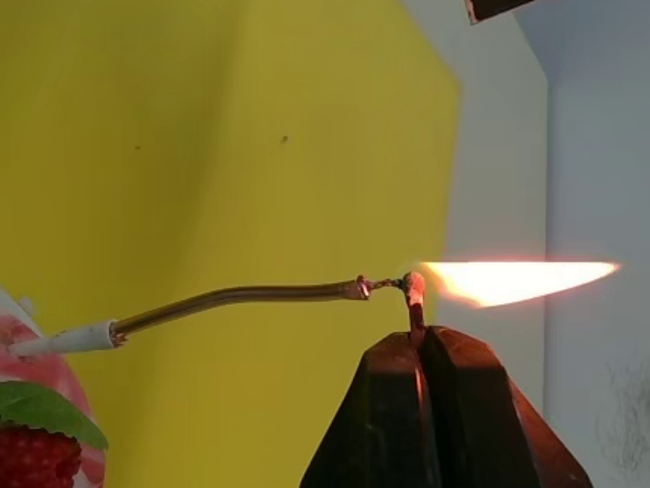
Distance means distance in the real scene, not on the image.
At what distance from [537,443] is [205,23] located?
26.7cm

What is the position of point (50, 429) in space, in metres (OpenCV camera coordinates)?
(-0.052, 0.035, 0.113)

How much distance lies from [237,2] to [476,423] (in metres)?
0.288

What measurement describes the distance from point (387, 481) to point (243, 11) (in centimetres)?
29.2

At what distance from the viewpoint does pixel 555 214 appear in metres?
0.716

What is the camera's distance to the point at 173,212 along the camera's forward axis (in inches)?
9.87

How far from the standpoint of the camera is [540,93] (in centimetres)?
77.9

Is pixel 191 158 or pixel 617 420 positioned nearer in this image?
pixel 191 158

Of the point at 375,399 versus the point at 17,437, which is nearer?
the point at 375,399

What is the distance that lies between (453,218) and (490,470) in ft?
1.452

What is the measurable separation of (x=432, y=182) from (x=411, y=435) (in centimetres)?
39.5

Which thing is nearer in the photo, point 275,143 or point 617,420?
point 275,143

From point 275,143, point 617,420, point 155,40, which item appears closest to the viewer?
point 155,40

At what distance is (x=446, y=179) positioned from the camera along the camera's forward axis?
0.466 metres

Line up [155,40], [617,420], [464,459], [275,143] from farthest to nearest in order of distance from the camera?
[617,420] → [275,143] → [155,40] → [464,459]

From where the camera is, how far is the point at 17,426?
11.1 cm

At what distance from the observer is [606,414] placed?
56.8cm

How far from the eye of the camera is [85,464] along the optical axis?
5.06 inches

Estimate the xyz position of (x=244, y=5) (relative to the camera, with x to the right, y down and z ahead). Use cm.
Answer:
(-4.0, -12.1, 31.3)

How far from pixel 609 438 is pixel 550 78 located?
0.506 m

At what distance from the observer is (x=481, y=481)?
2.35 inches

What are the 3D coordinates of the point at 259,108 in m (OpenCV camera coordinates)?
(-0.032, -0.068, 0.306)

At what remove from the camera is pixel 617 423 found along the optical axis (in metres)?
0.558
